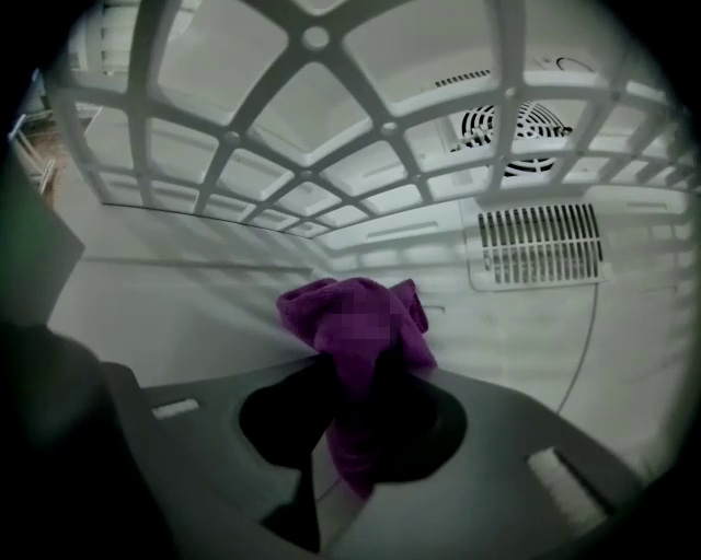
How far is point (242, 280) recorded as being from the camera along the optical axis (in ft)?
0.311

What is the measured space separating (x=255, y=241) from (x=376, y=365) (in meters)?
0.110

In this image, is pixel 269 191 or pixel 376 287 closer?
pixel 269 191

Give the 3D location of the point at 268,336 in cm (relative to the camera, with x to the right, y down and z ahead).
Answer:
(-6.1, 4.3, 10.6)

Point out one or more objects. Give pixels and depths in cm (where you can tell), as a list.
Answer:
- bunched purple cloth (356, 323): 8.9 cm
- shelf (308, 132): 13.8 cm
- vent grille (537, 246)
- fan (526, 121)

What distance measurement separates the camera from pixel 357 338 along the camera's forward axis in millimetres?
87

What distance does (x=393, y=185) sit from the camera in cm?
6.7

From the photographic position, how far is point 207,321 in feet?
0.247

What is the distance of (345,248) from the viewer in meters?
0.147

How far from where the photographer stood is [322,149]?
1.87 inches

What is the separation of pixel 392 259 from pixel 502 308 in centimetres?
8.2

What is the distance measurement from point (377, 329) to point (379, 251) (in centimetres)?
6.5

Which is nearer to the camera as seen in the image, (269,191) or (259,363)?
(269,191)

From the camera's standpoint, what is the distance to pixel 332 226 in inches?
4.67

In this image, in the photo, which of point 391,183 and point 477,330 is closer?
point 391,183

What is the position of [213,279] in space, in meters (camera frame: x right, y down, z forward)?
(-0.083, 0.002, 0.080)

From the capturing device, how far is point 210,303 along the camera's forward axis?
78mm

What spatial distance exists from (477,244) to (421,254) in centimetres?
3.8
